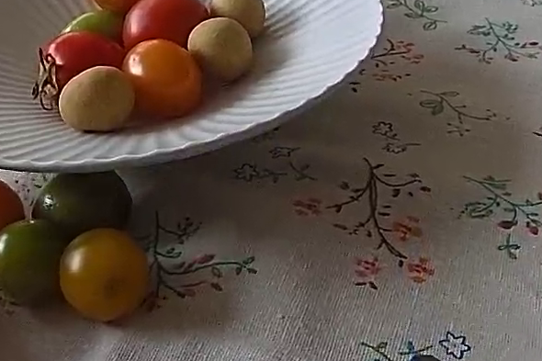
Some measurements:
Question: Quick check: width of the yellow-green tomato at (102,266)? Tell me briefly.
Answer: Somewhere near 0.03 metres.

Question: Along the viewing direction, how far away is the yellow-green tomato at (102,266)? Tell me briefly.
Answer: About 0.20 metres from the camera.

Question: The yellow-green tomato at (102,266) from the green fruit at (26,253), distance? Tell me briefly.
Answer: Roughly 0.03 metres in a straight line.

